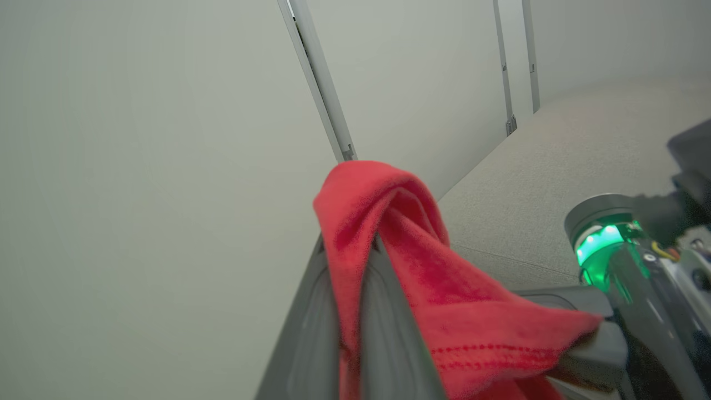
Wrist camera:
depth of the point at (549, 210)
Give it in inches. It's roughly 18.4 inches from the lens.
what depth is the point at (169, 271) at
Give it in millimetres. Roughly 521 millimetres.
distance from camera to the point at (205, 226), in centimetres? Around 56.0 centimetres.
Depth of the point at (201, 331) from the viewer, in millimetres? 570 millimetres.
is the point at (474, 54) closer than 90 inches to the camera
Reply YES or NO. YES
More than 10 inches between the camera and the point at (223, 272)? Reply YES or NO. YES
